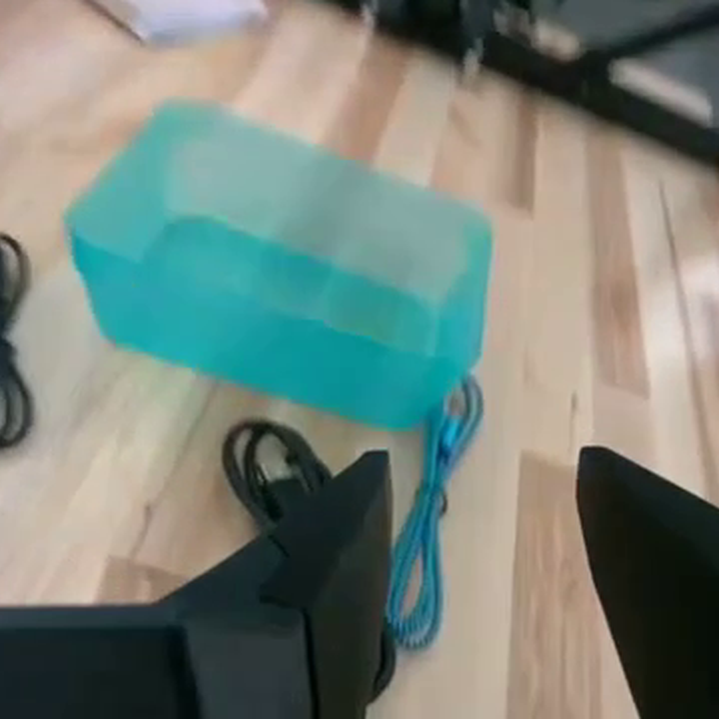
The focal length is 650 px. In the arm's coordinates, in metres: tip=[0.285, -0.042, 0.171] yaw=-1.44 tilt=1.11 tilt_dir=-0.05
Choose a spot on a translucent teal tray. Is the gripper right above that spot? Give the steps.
Translucent teal tray: at (284, 270)
Going straight down, the gripper lands: below the picture
Offset right in the picture ≈ -0.036 m
Offset up in the picture ≈ 0.235 m
Picture right, in the arm's axes = (cos(yaw), sin(yaw)) = (cos(-1.44), sin(-1.44)) = (0.130, -0.991)
Picture up, in the arm's axes = (-sin(yaw), cos(yaw)) = (0.991, 0.130)
Move = offset right × picture right + offset up × picture up = -0.036 × (0.130, -0.991) + 0.235 × (0.991, 0.130) = (0.228, 0.066) m
Goal = tip + move = (0.285, -0.042) + (0.228, 0.066) = (0.513, 0.024) m
Distance to move = √(0.228² + 0.066²) = 0.237 m
Lined up (within 0.02 m)? 0.237 ≥ 0.02, so no
